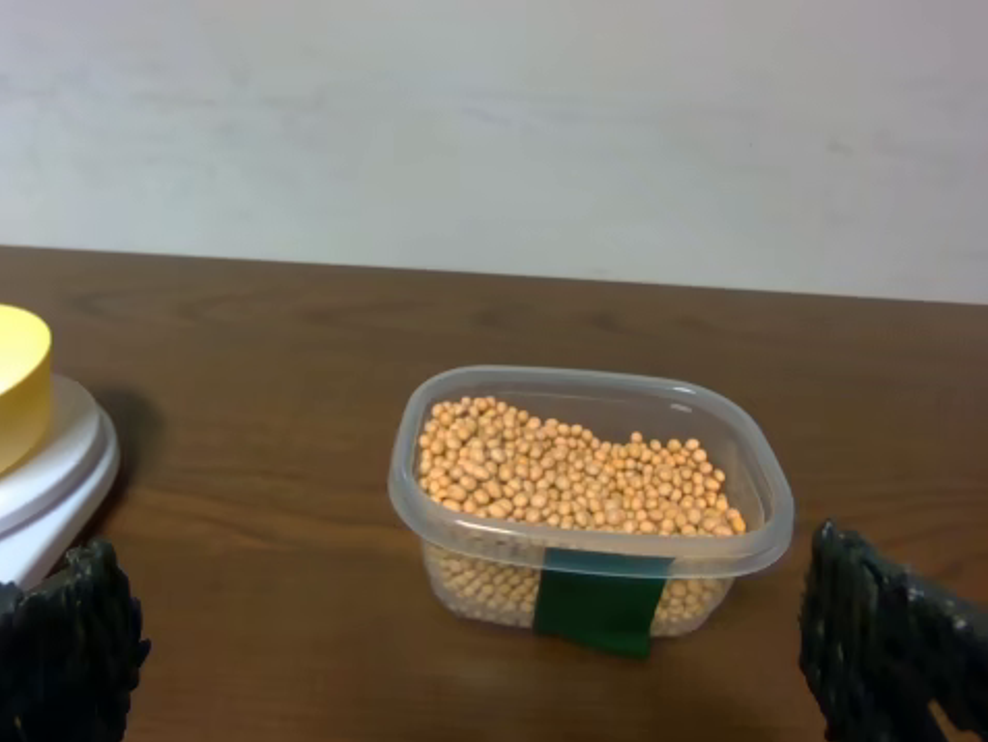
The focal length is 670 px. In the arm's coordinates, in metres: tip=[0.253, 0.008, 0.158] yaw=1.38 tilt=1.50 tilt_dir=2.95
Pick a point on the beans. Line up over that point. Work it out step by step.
Beans: at (574, 475)
Spot straight below the gripper: below the image
Offset right in the image ≈ 0.055 m
Offset up in the image ≈ 0.174 m
Image right, in the arm's axes = (cos(yaw), sin(yaw)) = (cos(1.38), sin(1.38)) = (0.190, 0.982)
Image up, in the arm's axes = (-sin(yaw), cos(yaw)) = (-0.982, 0.190)
Move = offset right × image right + offset up × image up = 0.055 × (0.190, 0.982) + 0.174 × (-0.982, 0.190) = (-0.160, 0.087) m
New position = tip + move = (0.253, 0.008) + (-0.160, 0.087) = (0.093, 0.095) m
Length of the move = √((-0.160)² + 0.087²) = 0.182 m
Lined up already (within 0.02 m)? 0.182 ≥ 0.02, so no
